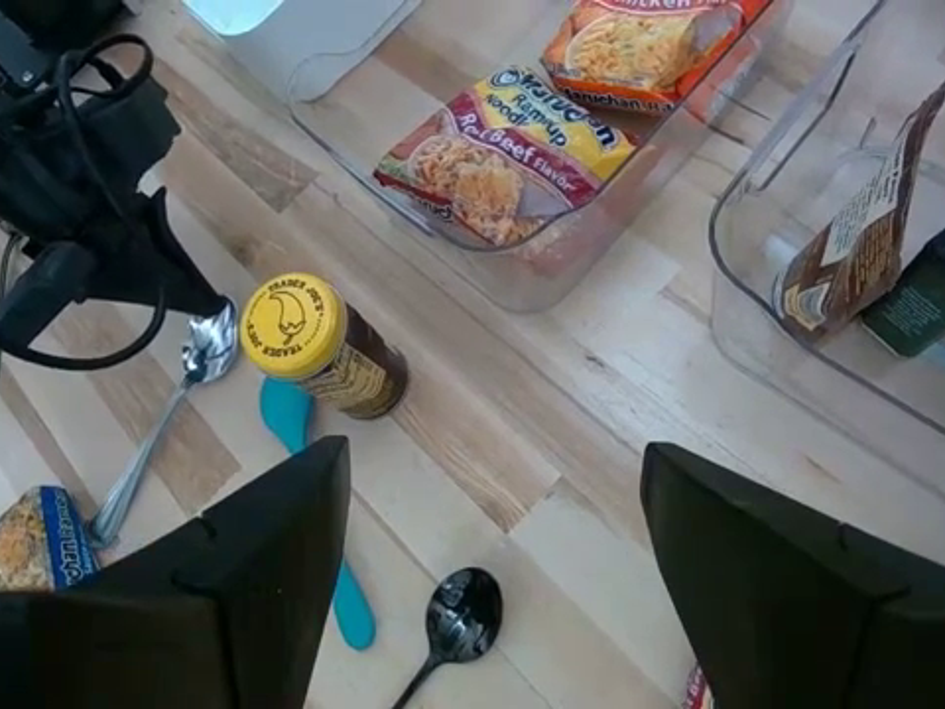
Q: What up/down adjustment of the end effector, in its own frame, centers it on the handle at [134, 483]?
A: Move the gripper 6.5 in down.
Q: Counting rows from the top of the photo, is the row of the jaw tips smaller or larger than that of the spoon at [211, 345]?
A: The row number is larger for the jaw tips.
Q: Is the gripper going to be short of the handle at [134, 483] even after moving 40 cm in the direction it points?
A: No
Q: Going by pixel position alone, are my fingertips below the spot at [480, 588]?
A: No.
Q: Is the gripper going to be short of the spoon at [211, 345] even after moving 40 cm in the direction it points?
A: No
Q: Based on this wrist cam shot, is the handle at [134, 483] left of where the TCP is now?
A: Yes
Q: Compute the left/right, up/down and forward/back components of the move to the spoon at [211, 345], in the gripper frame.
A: Go 6.3 in left, 3.3 in down and 11.7 in forward.
